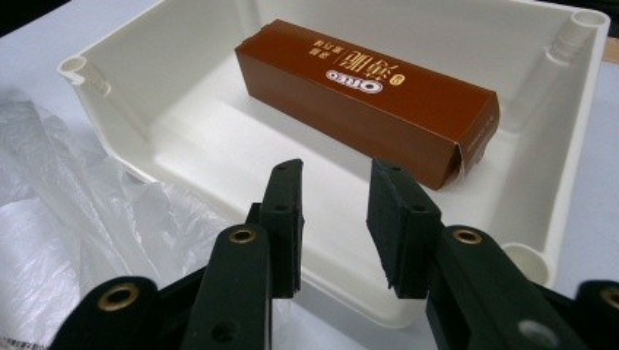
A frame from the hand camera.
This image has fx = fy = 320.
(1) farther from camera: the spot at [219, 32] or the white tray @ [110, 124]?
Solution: The spot at [219, 32].
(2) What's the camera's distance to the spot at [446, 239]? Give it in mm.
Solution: Close to 70 millimeters.
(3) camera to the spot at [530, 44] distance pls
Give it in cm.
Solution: Depth: 21.0 centimeters.
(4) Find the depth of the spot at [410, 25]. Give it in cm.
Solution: Looks like 24.3 centimeters.
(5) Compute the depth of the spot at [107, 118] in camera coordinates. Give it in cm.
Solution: Roughly 22.1 centimeters from the viewpoint.
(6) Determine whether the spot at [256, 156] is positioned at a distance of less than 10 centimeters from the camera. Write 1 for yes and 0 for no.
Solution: 0
